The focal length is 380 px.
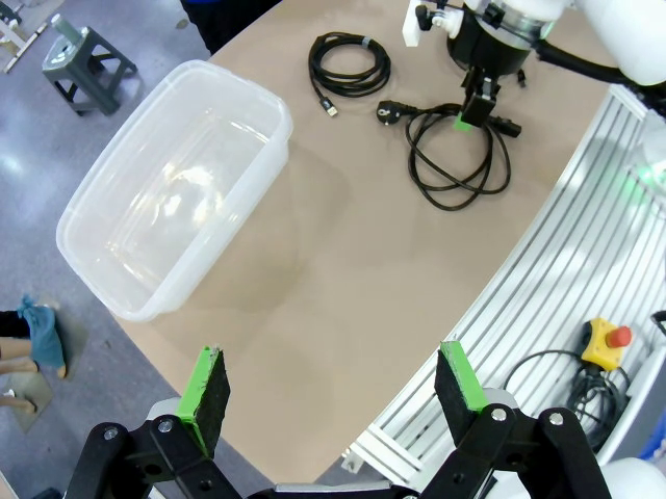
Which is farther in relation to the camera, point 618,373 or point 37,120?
point 37,120

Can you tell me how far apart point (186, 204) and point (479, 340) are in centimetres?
53.4

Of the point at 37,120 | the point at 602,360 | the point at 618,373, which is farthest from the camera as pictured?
the point at 37,120

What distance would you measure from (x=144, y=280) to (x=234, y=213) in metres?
0.18

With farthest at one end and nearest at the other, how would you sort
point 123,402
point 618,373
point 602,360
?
point 123,402 > point 618,373 > point 602,360

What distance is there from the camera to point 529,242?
0.64 m

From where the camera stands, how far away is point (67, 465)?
1.30 m

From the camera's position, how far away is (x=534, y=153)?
0.52m

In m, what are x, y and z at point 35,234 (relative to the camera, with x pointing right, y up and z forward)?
(-1.553, 0.113, 1.554)

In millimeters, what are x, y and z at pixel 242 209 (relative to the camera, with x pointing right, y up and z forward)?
(-118, 62, 495)

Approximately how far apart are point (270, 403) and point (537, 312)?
0.49 meters

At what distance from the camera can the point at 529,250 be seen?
64.0 centimetres

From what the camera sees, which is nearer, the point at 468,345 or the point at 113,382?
the point at 468,345

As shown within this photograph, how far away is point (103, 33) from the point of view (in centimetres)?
180.5

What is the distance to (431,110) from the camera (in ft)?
1.73

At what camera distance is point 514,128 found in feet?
1.66

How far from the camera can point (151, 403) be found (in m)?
1.35

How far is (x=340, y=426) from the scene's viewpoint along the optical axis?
46.6 cm

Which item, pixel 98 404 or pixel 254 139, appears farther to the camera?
pixel 98 404

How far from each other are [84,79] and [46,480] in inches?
79.55

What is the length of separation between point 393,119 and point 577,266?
457mm

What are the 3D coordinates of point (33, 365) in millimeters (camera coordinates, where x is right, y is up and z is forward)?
(-1458, -538, 1383)

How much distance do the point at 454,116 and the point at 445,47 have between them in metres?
0.15
